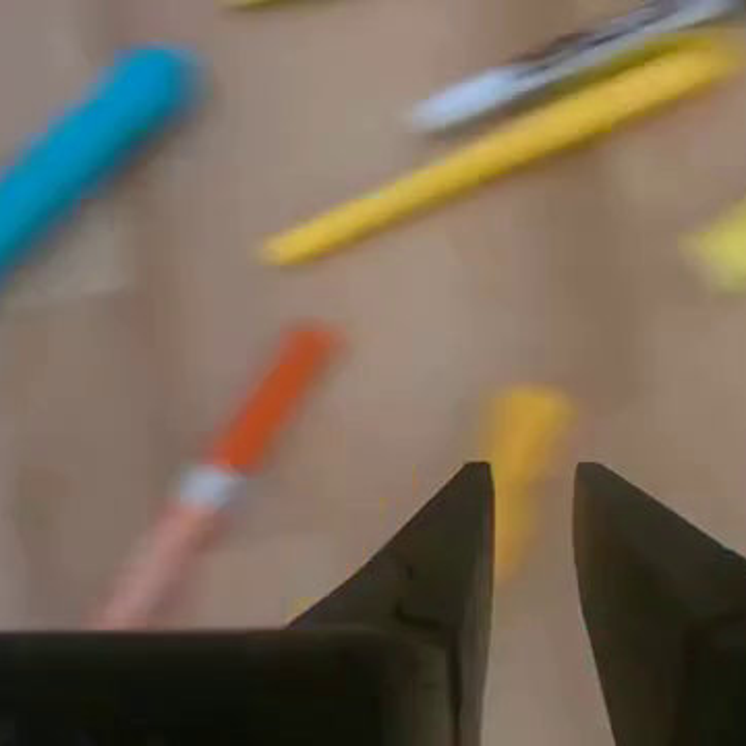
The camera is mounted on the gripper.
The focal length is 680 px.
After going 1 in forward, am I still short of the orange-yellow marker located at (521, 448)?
Yes.

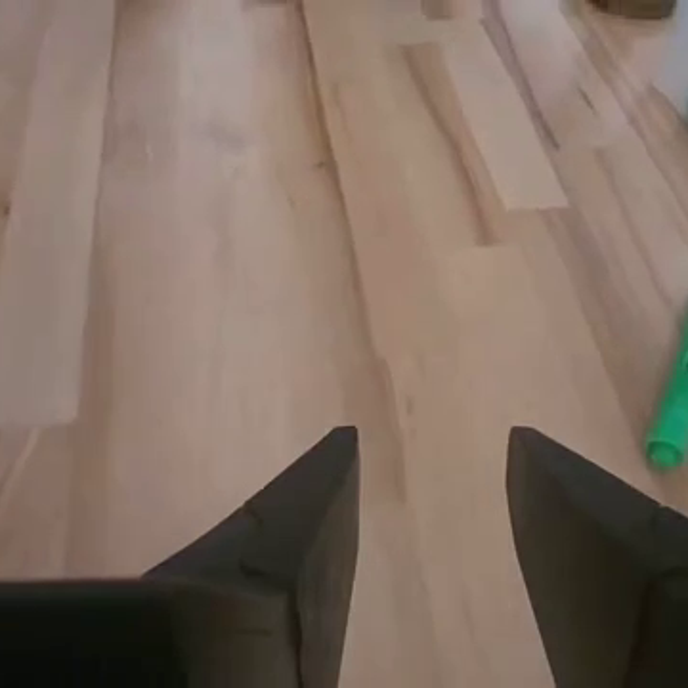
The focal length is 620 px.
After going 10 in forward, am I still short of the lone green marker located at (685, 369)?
No.

